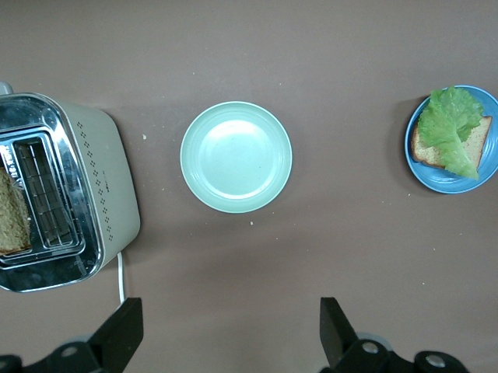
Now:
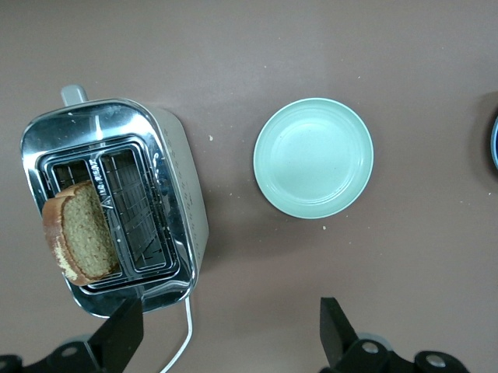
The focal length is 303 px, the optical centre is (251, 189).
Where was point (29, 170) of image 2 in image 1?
out of view
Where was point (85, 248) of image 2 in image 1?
out of view
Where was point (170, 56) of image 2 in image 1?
[108, 62]
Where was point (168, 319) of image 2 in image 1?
[104, 308]
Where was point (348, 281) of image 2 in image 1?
[277, 276]
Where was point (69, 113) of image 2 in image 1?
out of view
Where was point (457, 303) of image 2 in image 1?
[384, 300]
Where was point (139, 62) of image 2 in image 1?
[79, 67]
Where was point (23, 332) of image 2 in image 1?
out of view
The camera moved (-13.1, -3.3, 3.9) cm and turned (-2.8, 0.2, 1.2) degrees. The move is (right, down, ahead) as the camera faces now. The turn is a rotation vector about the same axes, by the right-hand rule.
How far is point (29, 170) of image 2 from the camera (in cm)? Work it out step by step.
Same point in image 1: out of view, so can't triangulate
Estimated depth ≈ 31.9 cm
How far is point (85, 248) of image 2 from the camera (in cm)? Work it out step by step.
Same point in image 1: out of view, so can't triangulate
Estimated depth ≈ 31.9 cm
